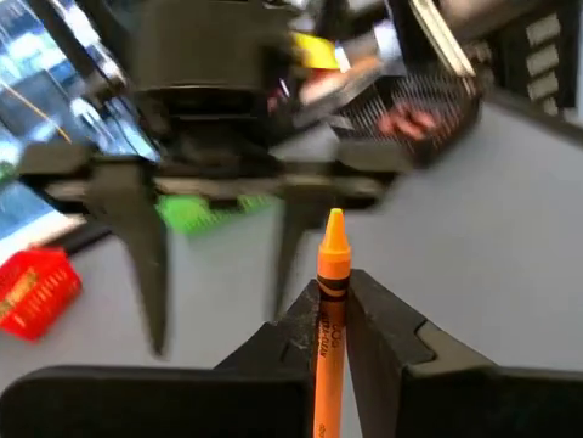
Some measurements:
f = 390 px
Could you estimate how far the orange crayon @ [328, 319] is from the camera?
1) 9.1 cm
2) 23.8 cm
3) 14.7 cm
1) 9.1 cm
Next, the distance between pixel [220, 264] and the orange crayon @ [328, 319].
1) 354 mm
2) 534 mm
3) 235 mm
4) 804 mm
1) 354 mm
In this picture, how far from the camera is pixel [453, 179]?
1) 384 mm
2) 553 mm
1) 384 mm
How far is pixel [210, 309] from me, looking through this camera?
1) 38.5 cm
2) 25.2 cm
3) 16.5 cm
1) 38.5 cm
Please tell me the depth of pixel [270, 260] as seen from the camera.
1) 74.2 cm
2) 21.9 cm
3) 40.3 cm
3) 40.3 cm
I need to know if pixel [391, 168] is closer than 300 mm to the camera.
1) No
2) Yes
2) Yes
